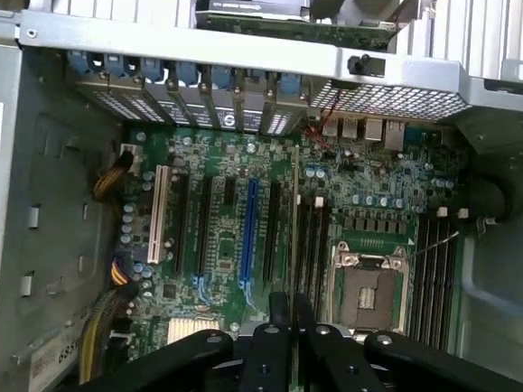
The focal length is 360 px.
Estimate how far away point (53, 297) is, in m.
0.23
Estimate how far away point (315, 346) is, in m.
0.10
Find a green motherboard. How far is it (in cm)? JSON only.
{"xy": [225, 228], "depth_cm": 32.7}
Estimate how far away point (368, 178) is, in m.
0.34
